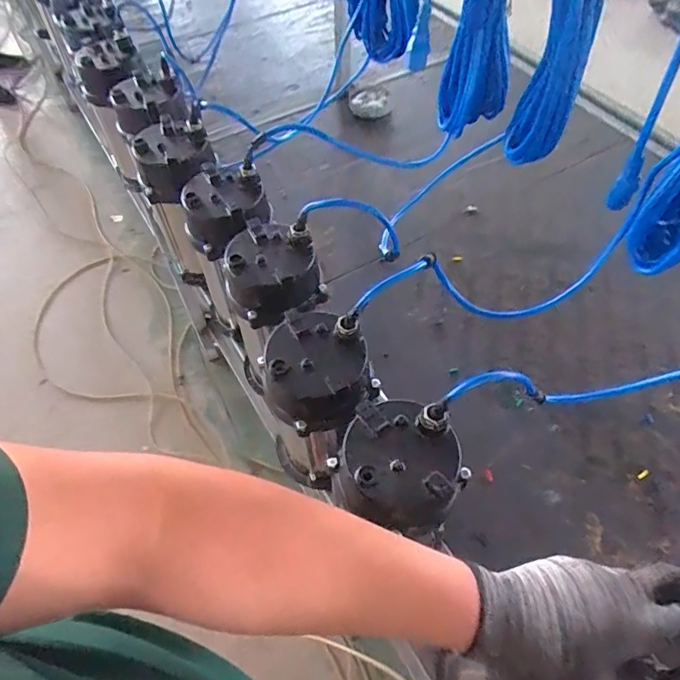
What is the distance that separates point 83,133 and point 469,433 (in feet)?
7.958

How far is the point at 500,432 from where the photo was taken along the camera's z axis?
2.463ft

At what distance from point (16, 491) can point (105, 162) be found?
2.328 m

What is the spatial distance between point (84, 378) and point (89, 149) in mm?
1108

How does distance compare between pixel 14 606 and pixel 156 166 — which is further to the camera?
pixel 156 166

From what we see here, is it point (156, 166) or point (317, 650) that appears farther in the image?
point (317, 650)

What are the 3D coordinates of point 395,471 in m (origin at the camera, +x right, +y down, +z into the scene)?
(0.051, 0.121, 0.461)

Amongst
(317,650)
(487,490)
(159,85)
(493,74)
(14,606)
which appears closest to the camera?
(14,606)

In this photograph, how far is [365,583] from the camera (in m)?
0.334

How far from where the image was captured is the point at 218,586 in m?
0.305

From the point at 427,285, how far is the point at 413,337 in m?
0.102

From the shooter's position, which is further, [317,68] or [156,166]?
[317,68]

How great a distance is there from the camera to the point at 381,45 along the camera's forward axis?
0.813m

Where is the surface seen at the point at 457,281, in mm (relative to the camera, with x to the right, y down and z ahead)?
(219, -108, 936)

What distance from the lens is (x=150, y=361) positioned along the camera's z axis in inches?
71.61

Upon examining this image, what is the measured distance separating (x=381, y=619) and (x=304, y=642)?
3.415ft

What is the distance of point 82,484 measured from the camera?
28.7cm

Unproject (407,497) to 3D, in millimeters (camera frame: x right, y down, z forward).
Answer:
(62, 144, 458)

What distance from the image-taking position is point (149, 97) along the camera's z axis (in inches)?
33.98

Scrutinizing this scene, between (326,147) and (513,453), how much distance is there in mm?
731

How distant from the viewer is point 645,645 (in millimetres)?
332

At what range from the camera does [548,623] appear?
0.346 meters

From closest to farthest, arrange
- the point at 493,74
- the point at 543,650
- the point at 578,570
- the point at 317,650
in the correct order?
the point at 543,650 < the point at 578,570 < the point at 493,74 < the point at 317,650
